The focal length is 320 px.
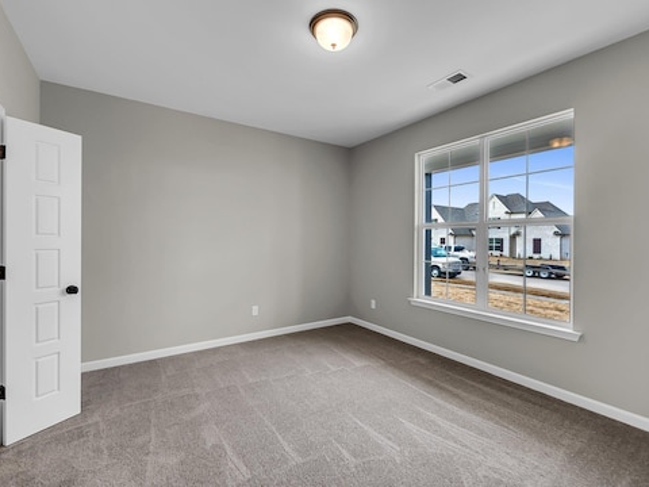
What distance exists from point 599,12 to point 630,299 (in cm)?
194

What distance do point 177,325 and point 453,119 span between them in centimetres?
383

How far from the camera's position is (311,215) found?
15.6 ft

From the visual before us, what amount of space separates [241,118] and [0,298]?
9.16 feet

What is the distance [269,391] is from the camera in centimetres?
281

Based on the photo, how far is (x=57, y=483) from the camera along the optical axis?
5.78 ft

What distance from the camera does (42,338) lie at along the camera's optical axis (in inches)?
87.6

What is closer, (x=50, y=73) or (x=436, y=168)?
(x=50, y=73)

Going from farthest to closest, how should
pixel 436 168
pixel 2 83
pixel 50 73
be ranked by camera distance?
pixel 436 168 → pixel 50 73 → pixel 2 83

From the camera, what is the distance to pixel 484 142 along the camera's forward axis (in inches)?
130

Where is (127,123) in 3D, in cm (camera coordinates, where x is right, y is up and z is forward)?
(-204, 124, 337)

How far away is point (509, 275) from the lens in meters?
3.12

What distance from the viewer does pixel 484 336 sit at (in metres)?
3.20

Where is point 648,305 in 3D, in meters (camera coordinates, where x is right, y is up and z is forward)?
(2.25, -0.43, 2.22)

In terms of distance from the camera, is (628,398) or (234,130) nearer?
(628,398)

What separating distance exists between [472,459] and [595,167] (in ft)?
7.53

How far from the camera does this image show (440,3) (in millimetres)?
1976

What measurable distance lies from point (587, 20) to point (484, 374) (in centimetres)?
292

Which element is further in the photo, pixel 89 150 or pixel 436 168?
pixel 436 168

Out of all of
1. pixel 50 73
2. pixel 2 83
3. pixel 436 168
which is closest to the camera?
pixel 2 83

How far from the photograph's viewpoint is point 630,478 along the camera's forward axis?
5.89 ft

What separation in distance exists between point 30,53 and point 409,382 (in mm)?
4193

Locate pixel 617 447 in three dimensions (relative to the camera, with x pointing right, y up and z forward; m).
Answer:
(1.87, -1.30, 2.04)
